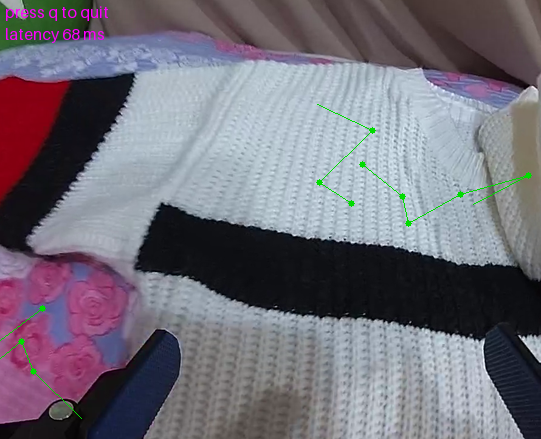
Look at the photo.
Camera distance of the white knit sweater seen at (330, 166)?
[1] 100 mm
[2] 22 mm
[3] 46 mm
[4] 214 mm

4

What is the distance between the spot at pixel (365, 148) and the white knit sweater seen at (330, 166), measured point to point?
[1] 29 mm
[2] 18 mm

1

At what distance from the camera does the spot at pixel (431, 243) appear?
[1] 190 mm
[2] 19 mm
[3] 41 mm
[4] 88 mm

1

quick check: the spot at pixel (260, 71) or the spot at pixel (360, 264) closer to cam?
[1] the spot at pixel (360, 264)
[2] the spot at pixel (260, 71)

1

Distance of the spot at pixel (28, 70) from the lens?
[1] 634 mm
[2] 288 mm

2

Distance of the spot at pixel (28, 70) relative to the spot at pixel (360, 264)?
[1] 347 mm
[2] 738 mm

1

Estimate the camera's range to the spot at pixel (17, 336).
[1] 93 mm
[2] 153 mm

2

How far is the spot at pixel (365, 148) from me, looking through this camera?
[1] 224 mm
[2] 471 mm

1

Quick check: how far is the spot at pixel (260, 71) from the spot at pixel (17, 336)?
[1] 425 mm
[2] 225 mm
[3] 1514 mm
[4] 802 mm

2

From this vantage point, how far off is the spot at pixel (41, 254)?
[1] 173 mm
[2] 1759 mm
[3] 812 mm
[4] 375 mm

1

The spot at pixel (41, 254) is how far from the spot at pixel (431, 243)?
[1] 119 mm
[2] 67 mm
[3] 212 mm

3

